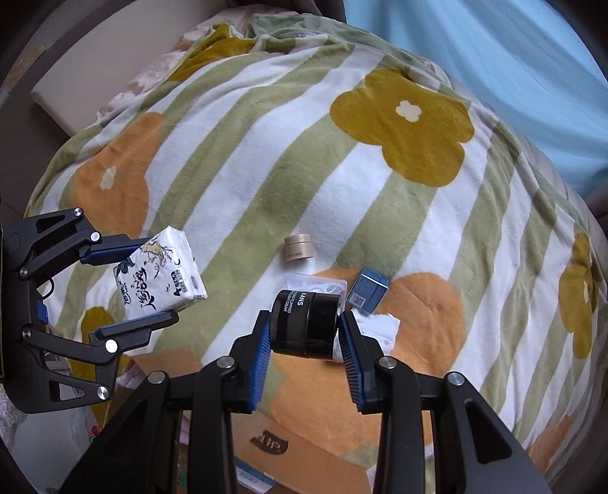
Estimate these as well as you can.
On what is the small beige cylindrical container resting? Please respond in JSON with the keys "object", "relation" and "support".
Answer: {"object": "small beige cylindrical container", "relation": "on", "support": "striped floral blanket"}
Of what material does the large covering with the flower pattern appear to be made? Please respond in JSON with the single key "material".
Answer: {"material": "fabric"}
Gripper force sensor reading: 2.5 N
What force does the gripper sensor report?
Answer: 2.5 N
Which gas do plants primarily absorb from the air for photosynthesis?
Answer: Carbon dioxide
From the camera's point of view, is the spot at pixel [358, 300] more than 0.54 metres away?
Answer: no
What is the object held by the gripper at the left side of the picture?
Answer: A white printed soft packet
